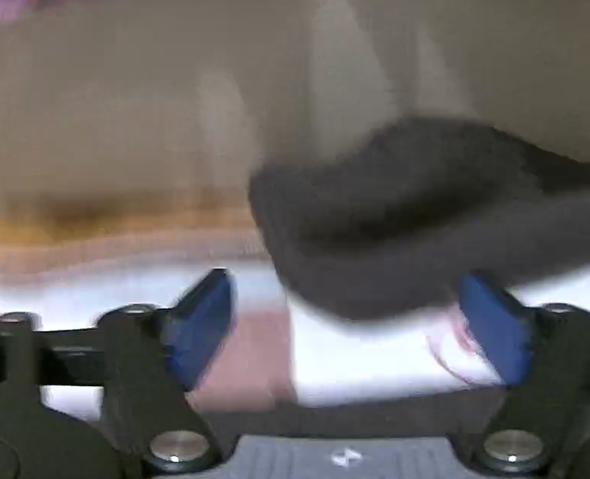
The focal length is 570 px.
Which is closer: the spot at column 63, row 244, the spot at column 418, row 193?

the spot at column 418, row 193

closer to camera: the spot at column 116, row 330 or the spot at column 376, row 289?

the spot at column 116, row 330

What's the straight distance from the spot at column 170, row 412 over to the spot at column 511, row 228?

about 284 millimeters

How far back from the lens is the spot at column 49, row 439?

about 66 millimeters

